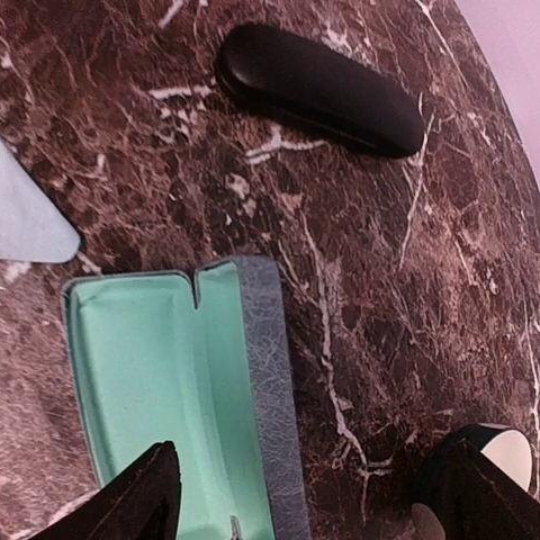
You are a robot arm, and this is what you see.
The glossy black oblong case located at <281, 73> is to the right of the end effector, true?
no

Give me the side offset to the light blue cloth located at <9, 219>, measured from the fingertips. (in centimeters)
Best guess: 15.5 cm to the left.

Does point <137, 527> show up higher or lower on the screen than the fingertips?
In the picture, point <137, 527> appears lower than the fingertips.

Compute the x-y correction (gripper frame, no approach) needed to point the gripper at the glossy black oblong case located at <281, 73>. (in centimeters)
The gripper should go 1.8 cm to the left and 10.3 cm up.

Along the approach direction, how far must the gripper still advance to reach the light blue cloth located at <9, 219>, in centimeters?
I'd say 8.9 cm.

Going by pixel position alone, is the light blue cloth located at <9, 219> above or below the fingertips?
In the image, the light blue cloth located at <9, 219> is above the fingertips.

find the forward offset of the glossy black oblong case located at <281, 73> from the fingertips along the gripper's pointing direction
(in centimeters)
17.5 cm along the approach axis.

